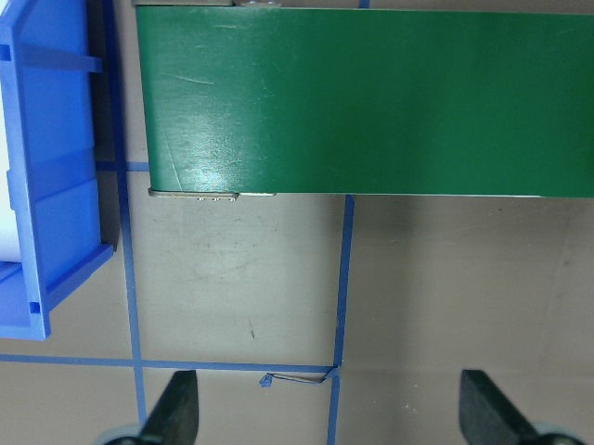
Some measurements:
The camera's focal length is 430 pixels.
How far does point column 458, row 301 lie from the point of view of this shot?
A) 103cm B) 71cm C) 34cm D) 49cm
D)
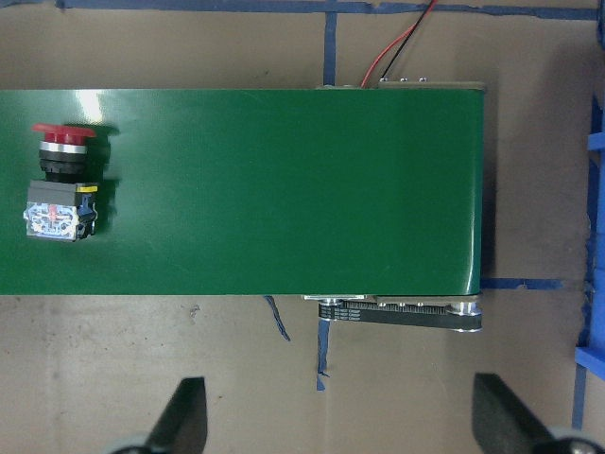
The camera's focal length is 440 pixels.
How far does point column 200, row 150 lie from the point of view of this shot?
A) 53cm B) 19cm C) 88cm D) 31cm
D)
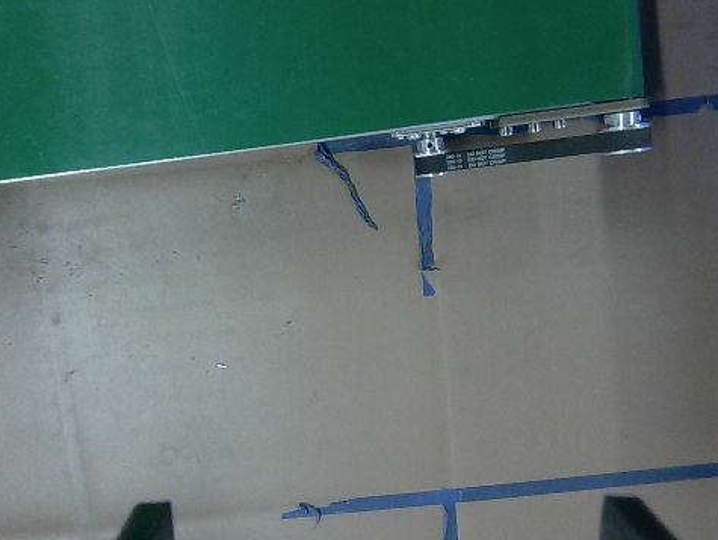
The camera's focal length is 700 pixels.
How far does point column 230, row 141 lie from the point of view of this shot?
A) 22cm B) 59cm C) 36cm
C)
